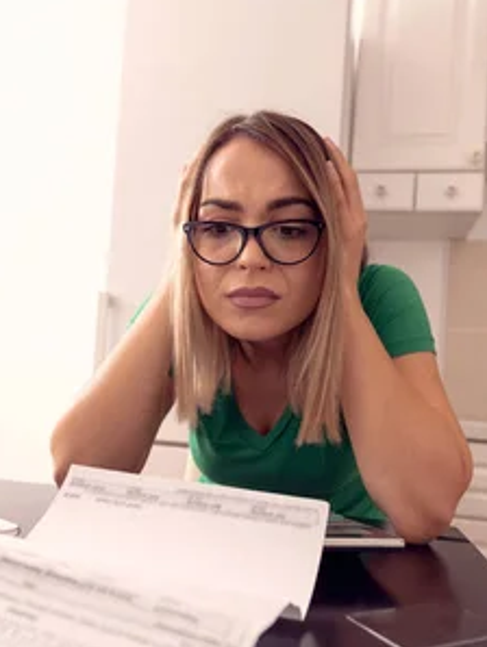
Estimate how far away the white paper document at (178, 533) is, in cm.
52.4
